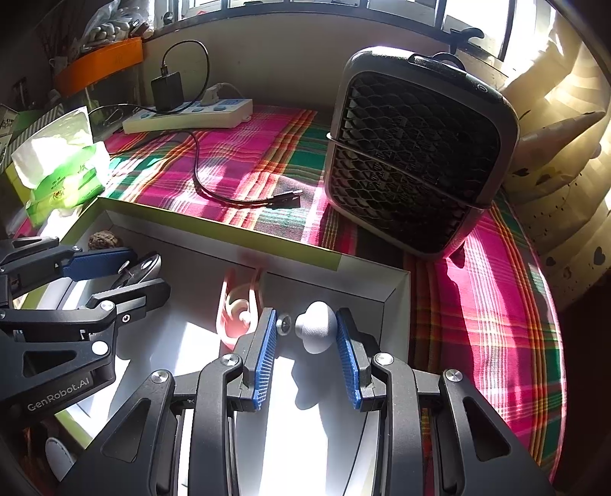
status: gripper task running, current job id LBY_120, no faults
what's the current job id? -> LBY_120
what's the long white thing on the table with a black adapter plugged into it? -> a power strip
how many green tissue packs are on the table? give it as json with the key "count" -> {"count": 1}
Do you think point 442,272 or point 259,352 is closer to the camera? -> Point 259,352
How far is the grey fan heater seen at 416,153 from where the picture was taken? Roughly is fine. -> Roughly 11 cm
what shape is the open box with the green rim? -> rectangular
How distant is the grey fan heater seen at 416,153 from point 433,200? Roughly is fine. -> Roughly 3 cm
